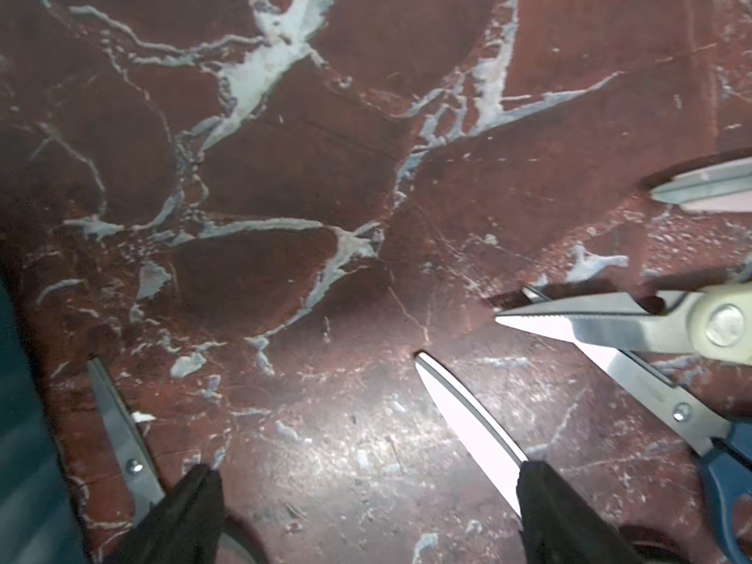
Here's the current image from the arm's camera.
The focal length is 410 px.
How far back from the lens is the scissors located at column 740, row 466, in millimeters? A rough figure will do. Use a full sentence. From the lens, the scissors located at column 740, row 466 are about 160 millimeters away.
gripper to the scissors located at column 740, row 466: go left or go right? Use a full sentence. Horizontally, the scissors located at column 740, row 466 are offset from the gripper to the right.
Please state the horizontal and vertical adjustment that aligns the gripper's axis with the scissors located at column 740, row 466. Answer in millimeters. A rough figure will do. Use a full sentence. It's 146 millimeters to the right and 57 millimeters down in the gripper's frame.
